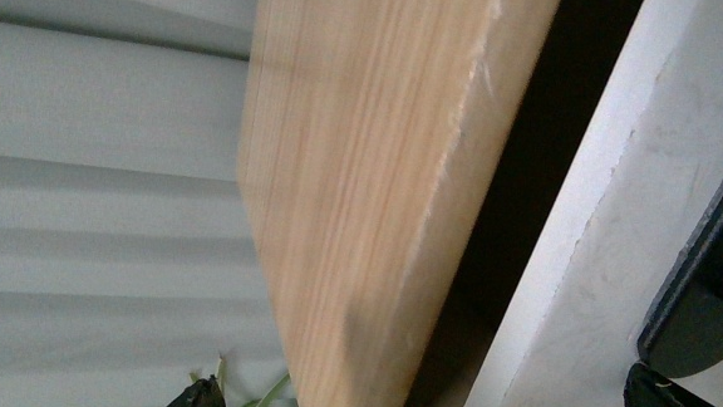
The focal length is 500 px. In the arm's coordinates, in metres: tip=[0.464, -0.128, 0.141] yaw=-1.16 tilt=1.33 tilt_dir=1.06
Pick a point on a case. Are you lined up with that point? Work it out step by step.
Case: pixel (377, 206)
Going straight down, the gripper lands at: (469, 375)
Error right in the picture ≈ -0.009 m
Error up in the picture ≈ 0.040 m
Picture right, in the arm's axes = (cos(yaw), sin(yaw)) = (cos(-1.16), sin(-1.16)) = (0.399, -0.917)
Picture up, in the arm's axes = (-sin(yaw), cos(yaw)) = (0.917, 0.399)
Move = error right × picture right + error up × picture up = -0.009 × (0.399, -0.917) + 0.040 × (0.917, 0.399) = (0.033, 0.024) m
Target = tip + move = (0.464, -0.128) + (0.033, 0.024) = (0.497, -0.104) m
Length of the move = √(0.033² + 0.024²) = 0.041 m
Lined up (within 0.02 m)? 0.041 ≥ 0.02, so no
